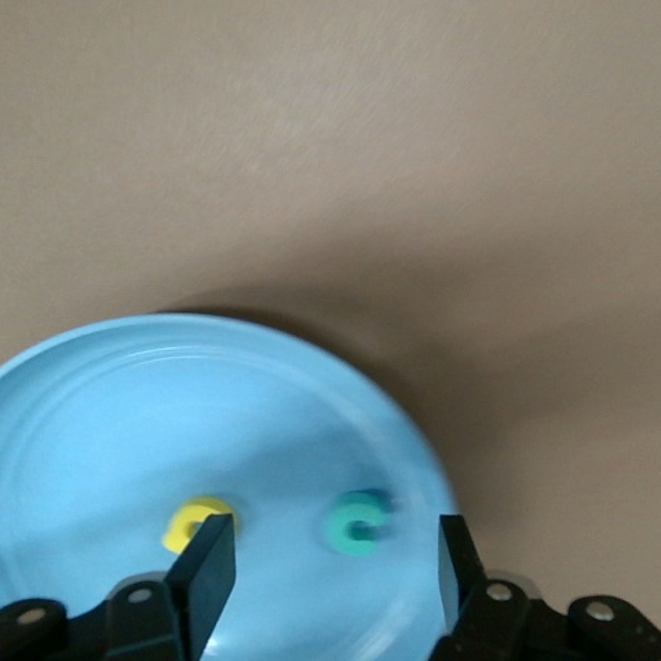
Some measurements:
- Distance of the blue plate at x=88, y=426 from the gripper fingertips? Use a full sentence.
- From the end effector fingertips to the blue plate at x=88, y=426 it is 0.107 m.
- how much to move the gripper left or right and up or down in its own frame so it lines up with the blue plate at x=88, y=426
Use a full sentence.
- The in-plane displacement from the gripper axis to the blue plate at x=88, y=426 amounts to 0.096 m to the left and 0.025 m up.
